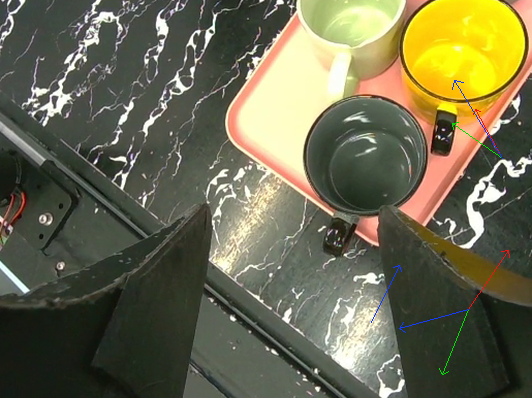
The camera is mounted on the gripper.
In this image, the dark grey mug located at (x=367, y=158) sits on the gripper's right.
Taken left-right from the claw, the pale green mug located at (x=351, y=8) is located 2.2 in to the right.
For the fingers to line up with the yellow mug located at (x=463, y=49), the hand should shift 5.9 in to the right.
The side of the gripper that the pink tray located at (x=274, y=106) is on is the left.
